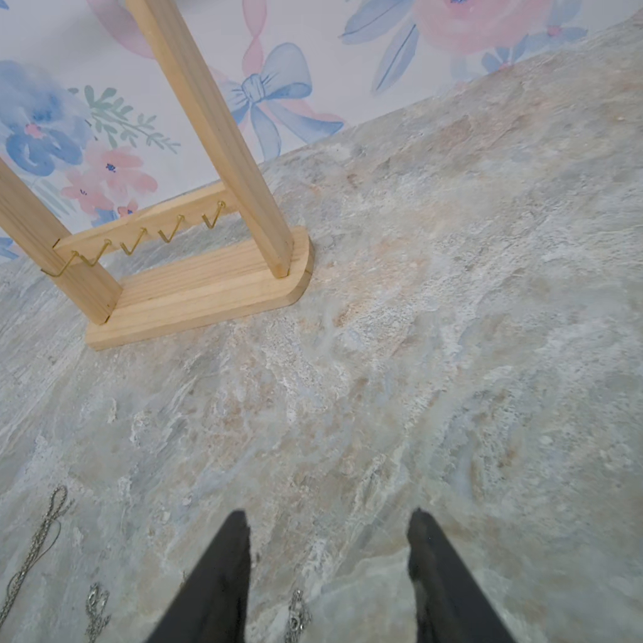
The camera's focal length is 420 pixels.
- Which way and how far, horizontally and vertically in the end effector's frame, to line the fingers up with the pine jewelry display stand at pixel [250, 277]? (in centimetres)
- 8.2cm left, 7.8cm down
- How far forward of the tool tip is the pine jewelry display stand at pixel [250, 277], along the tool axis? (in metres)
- 0.297m
